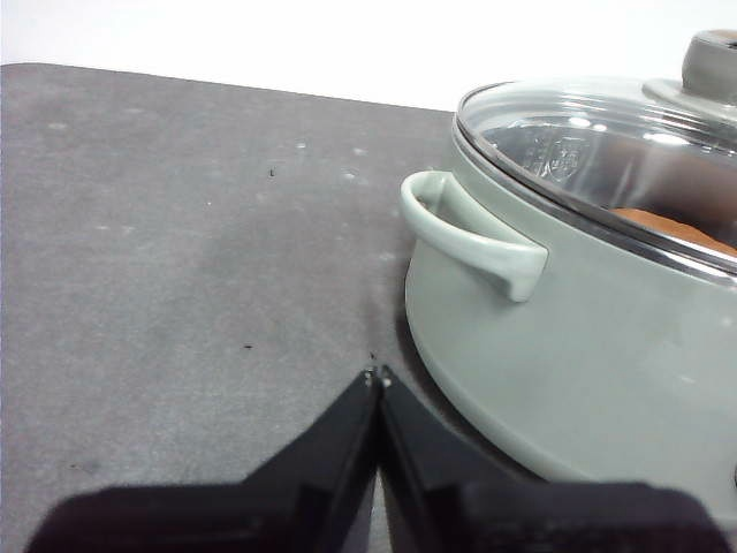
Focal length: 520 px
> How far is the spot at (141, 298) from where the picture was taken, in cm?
About 32.7 centimeters
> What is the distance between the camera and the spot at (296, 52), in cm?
About 71.0 centimeters
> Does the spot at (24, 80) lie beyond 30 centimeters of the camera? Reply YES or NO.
YES
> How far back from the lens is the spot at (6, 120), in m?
About 0.517 meters
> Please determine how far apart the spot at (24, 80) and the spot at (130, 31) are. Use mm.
About 141 millimeters
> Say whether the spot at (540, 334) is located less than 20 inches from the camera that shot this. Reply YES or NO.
YES
